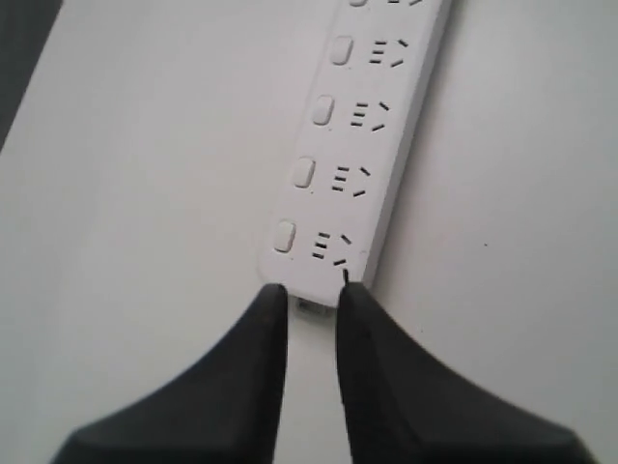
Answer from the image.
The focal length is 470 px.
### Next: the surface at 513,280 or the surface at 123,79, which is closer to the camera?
the surface at 513,280

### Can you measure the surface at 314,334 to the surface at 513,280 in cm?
approximately 12.1 cm

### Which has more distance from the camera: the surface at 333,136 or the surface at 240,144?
the surface at 240,144

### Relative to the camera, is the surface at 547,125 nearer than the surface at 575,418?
no

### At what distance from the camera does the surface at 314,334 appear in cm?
approximately 29.8 cm

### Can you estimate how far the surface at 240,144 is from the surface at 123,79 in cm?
approximately 15.5 cm

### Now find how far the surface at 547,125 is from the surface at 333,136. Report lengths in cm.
approximately 12.3 cm

